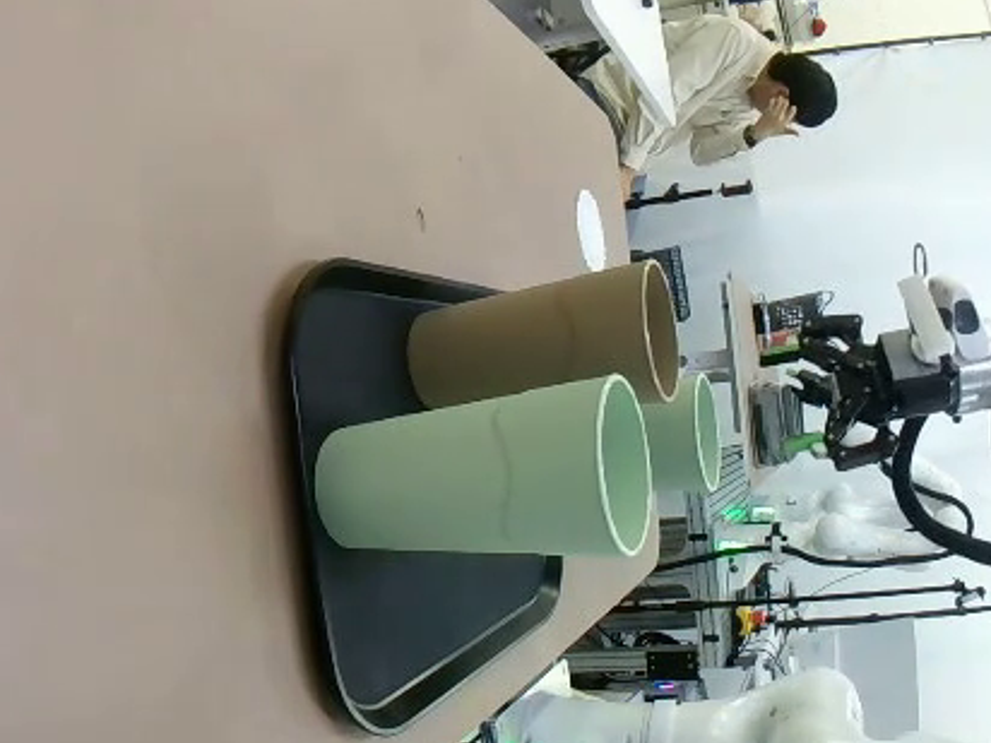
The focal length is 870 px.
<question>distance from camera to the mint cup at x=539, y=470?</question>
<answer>38.4 cm</answer>
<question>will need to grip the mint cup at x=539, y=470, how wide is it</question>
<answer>7.1 cm</answer>
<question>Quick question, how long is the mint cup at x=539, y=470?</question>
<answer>17.2 cm</answer>
